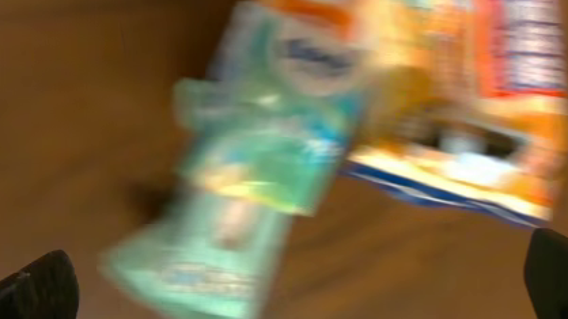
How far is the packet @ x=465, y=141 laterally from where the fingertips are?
7.5 centimetres right, approximately.
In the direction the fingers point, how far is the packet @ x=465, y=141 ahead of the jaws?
About 9.6 centimetres.
